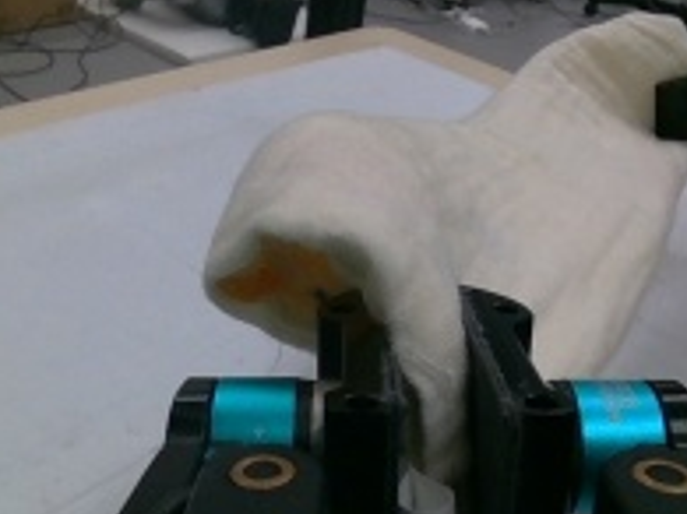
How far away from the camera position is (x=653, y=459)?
0.070 metres

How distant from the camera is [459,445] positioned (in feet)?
0.292

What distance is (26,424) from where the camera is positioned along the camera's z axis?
0.252m

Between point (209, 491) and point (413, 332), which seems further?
point (413, 332)

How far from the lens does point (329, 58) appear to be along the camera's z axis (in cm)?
59.7

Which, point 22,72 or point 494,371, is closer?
point 494,371

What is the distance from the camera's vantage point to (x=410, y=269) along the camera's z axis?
96mm

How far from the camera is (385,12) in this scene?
10.145 ft

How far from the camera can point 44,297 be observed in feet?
1.015

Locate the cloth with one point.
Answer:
[442, 248]

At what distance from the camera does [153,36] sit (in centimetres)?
238.7

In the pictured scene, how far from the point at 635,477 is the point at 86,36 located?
2597 mm

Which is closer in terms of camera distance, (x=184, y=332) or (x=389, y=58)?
(x=184, y=332)

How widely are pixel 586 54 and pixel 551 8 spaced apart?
3.421 metres

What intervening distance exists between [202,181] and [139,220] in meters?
0.050

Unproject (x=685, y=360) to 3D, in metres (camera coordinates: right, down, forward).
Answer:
(0.149, 0.045, 0.330)

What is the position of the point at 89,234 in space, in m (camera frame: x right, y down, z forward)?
(-0.116, -0.010, 0.353)
